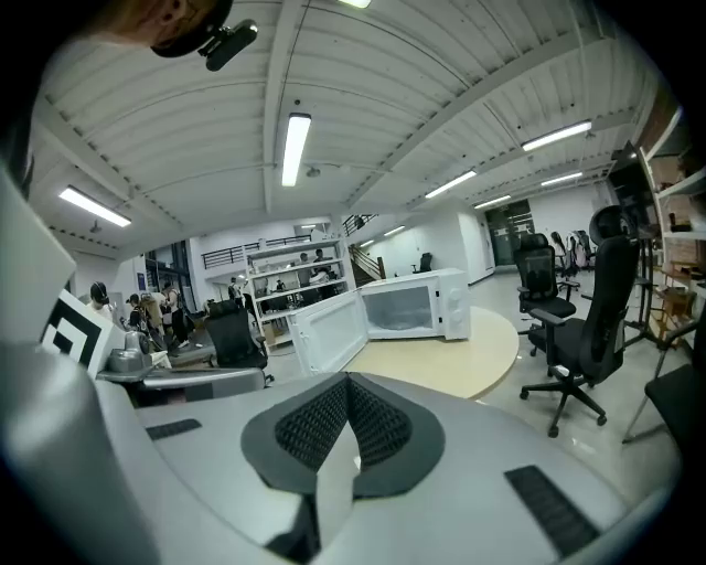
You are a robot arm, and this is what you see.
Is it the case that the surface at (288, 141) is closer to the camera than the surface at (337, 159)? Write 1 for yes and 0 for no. 1
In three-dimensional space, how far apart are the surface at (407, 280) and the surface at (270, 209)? 3.35 metres
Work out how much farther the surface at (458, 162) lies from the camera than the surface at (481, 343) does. 2.06 metres
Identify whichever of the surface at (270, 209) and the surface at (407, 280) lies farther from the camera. The surface at (270, 209)
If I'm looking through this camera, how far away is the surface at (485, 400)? 0.31 metres
